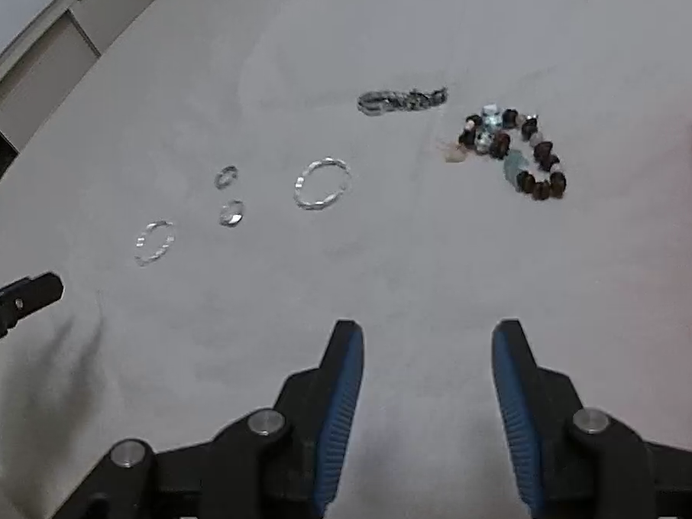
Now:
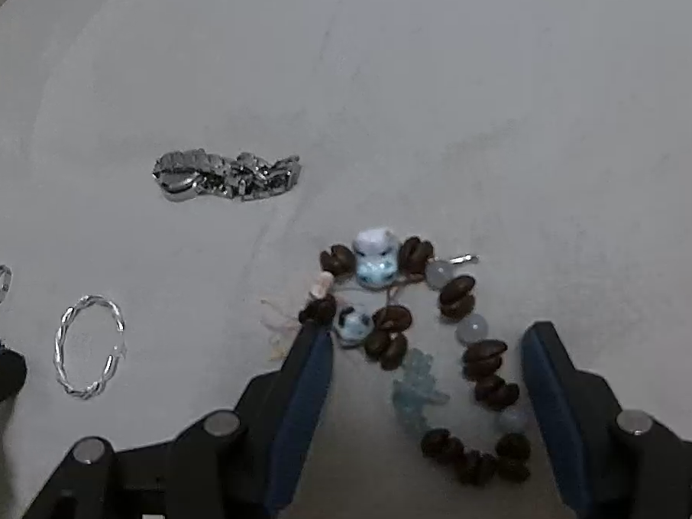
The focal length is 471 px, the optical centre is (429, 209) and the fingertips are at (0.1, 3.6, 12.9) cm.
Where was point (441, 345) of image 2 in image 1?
[524, 148]
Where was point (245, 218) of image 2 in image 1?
[419, 117]
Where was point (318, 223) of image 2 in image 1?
[461, 111]
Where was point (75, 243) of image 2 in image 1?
[301, 143]
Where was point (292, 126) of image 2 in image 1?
[438, 75]
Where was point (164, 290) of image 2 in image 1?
[375, 150]
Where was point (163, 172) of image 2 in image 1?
[365, 102]
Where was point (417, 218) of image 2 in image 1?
[509, 104]
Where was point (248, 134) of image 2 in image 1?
[411, 81]
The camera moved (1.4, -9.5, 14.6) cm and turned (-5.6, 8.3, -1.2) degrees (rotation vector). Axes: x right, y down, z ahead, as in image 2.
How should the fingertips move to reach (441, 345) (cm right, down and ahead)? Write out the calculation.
Match in image 1: (524, 148)
Lens distortion: small
Without the rotation = (524, 148) rotated by (5.6, -8.3, 1.2) degrees = (457, 103)
Shift in y = 103 − 345 = -242 px
Pixels from centre = 103 − 209 = -106 px
Depth = (focal length × move down − pixels from centre × move ahead) / shift = (471 × (-9.5) − (-106) × 14.6) / (-242) = (-4474.5 − (-1547.6)) / (-242) = -2926.9 / (-242) = 12.1 cm
Right of the camera = (x − centre x) × depth / focal length = (441 − 429) × 12.1 / 471 = 0.3 cm
Down from the camera = (y − centre y) × depth / focal length = (345 − 209) × 12.1 / 471 = 3.5 cm
Offset = (right, down, depth) − fingertips = (0.3, 3.5, 12.1) − (0.1, 3.6, 12.9) = (0.2, -0.1, -0.8) cm
Is that point where the fingertips would close? yes
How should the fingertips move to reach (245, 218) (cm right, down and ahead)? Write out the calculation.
Match in image 1: (419, 117)
Lens distortion: small
Without the rotation = (419, 117) rotated by (5.6, -8.3, 1.2) degrees = (351, 65)
Shift in y = 65 − 218 = -153 px
Pixels from centre = 65 − 209 = -144 px
Depth = (focal length × move down − pixels from centre × move ahead) / shift = (471 × (-9.5) − (-144) × 14.6) / (-153) = (-4474.5 − (-2102.4)) / (-153) = -2372.1 / (-153) = 15.5 cm
Right of the camera ≈ -6.4 cm
Down from the camera ≈ 0.3 cm
Offset = (right, down, depth) − fingertips = (-6.4, 0.3, 15.5) − (0.1, 3.6, 12.9) = (-6.5, -3.3, 2.6) cm
Is that point where the fingertips would close? no
